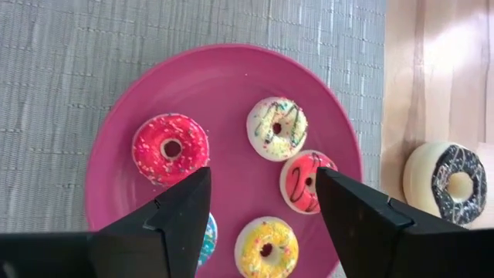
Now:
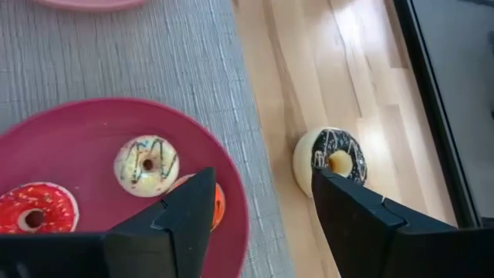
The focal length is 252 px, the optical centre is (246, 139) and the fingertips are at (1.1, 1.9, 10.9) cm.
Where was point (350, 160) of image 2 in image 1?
[471, 186]
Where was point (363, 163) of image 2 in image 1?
[483, 194]
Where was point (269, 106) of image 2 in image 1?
[394, 104]
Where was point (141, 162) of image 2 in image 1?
[273, 124]
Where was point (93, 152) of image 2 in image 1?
[230, 100]
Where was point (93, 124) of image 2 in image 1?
[236, 72]
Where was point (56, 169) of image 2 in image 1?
[197, 107]
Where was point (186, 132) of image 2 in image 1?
[320, 105]
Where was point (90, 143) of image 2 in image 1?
[230, 90]
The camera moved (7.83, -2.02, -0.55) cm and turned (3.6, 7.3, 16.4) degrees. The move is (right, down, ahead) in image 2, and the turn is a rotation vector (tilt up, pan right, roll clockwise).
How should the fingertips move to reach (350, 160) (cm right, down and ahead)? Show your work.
Match in image 1: (471, 186)
Lens distortion: small
Without the rotation = (471, 186) rotated by (-3.6, -7.3, -16.4) degrees = (426, 141)
Disparity in x = 426 − 350 = 76 px
Pixels from centre = 426 − 246 = 180 px
Depth = (focal length × move right − pixels from centre × move ahead) / disparity = (252 × 7.83 − 180 × (-0.55)) / 76 = (1973.16 − (-99)) / 76 = 2072.16 / 76 = 27.3 cm
Right of the camera = (x − centre x) × depth / focal length = (350 − 246) × 27.3 / 252 = 11.3 cm
Down from the camera = (y − centre y) × depth / focal length = (160 − 139) × 27.3 / 252 = 2.3 cm
Offset = (right, down, depth) − fingertips = (11.3, 2.3, 27.3) − (1.1, 1.9, 10.9) = (10.2, 0.4, 16.4) cm
Would the fingertips close on that exact spot? no
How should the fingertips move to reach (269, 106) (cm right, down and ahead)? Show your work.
Match in image 1: (394, 104)
Lens distortion: small
Without the rotation = (394, 104) rotated by (-3.6, -7.3, -16.4) degrees = (340, 88)
Disparity in x = 340 − 269 = 71 px
Pixels from centre = 340 − 246 = 94 px
Depth = (focal length × move right − pixels from centre × move ahead) / disparity = (252 × 7.83 − 94 × (-0.55)) / 71 = (1973.16 − (-51.7)) / 71 = 2024.86 / 71 = 28.5 cm
Right of the camera = (x − centre x) × depth / focal length = (269 − 246) × 28.5 / 252 = 2.6 cm
Down from the camera = (y − centre y) × depth / focal length = (106 − 139) × 28.5 / 252 = -3.7 cm
Offset = (right, down, depth) − fingertips = (2.6, -3.7, 28.5) − (1.1, 1.9, 10.9) = (1.5, -5.6, 17.6) cm
Would the fingertips close on that exact spot? no
